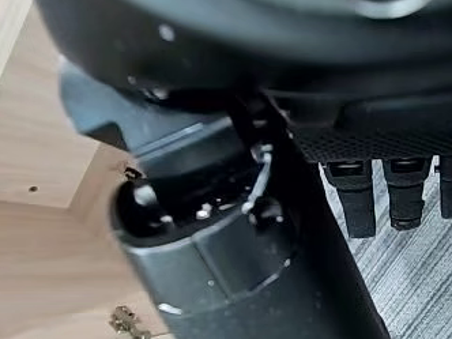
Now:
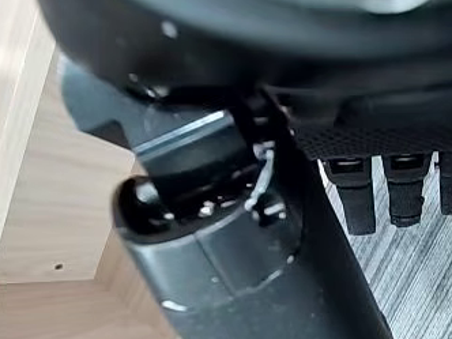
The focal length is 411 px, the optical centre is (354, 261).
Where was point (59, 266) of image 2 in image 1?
[33, 188]
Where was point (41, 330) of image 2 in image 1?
[8, 249]
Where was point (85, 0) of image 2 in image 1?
on the gripper
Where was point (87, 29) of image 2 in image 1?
on the gripper
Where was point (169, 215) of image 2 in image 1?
on the gripper
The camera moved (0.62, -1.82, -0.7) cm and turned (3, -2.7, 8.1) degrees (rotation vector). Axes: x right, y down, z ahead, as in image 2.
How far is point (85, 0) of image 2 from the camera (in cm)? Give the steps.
Same point in image 1: it moves with the camera, so can't triangulate
Depth by eye ≈ 4.4 cm
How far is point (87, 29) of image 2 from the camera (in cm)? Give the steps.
Same point in image 1: it moves with the camera, so can't triangulate
Depth by eye ≈ 4.7 cm
